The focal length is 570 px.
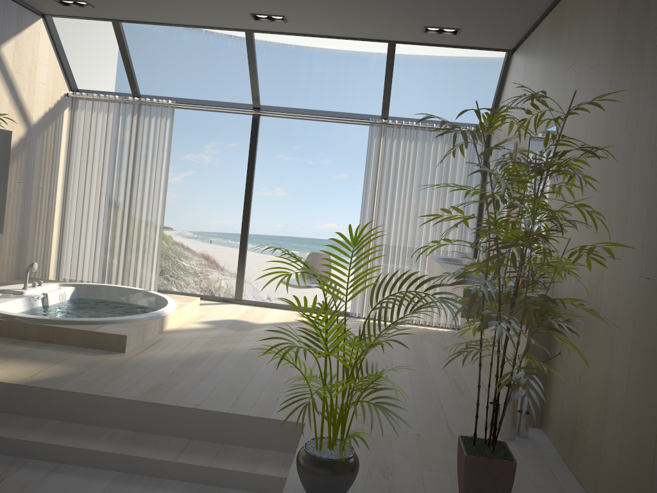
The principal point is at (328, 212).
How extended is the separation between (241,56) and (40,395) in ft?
45.7

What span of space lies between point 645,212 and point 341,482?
163 cm

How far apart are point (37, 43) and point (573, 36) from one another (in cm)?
486

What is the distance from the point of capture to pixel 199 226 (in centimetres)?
1592

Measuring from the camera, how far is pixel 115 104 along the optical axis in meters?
6.12

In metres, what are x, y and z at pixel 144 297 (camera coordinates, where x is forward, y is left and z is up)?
(5.50, 1.79, -0.82)

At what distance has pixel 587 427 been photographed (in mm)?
2679

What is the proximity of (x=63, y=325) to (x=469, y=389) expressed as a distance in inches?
115

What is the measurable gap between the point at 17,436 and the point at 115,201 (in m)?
3.52

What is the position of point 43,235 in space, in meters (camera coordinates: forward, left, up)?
(6.00, 3.01, -0.25)

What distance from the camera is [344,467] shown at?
222 centimetres

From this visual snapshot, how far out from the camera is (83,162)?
617 centimetres

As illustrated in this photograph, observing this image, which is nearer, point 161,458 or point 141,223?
point 161,458

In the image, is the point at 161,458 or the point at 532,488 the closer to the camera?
the point at 532,488

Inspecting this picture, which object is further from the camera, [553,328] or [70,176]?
[70,176]

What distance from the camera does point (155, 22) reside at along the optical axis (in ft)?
18.1

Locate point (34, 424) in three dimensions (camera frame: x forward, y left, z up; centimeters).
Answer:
(311, 161, -116)

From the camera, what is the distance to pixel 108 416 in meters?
3.16

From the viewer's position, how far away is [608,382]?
250cm

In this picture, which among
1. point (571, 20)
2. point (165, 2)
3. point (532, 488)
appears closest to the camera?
point (532, 488)

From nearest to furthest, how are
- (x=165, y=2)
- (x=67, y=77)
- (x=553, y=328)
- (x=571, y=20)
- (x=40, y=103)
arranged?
(x=553, y=328) → (x=571, y=20) → (x=165, y=2) → (x=40, y=103) → (x=67, y=77)

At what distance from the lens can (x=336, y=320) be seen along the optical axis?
2.45m

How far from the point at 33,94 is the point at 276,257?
36.6ft
